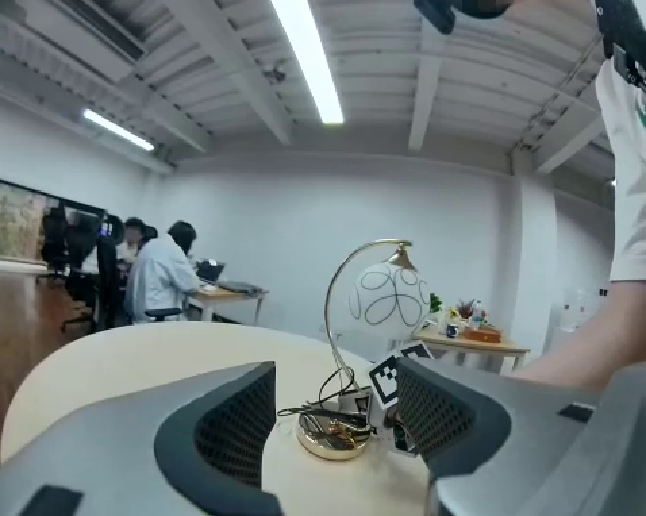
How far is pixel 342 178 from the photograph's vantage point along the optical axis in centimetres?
254.8

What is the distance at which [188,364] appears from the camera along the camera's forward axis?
0.506m

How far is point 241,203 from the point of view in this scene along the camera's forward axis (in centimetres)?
293.8

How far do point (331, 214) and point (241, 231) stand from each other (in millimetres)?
1363

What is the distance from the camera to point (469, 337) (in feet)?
4.039

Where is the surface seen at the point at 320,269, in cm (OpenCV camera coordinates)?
(-2.7, 14.4, 253.5)

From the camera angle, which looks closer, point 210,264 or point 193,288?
point 193,288

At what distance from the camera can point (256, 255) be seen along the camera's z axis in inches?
110.00

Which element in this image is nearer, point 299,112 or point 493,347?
point 493,347

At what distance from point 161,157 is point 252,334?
4.794m

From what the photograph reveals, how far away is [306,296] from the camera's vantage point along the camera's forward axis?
8.409 feet

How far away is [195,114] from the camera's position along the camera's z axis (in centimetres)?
252.5

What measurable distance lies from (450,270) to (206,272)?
259.9 cm

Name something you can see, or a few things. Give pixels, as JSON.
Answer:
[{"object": "lamp", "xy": [370, 295]}]

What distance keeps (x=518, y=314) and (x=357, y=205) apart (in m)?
2.294

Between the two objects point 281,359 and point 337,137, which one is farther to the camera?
point 337,137

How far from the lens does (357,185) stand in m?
2.488

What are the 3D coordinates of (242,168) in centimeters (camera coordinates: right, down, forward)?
(-129.1, -142.0, 300.4)
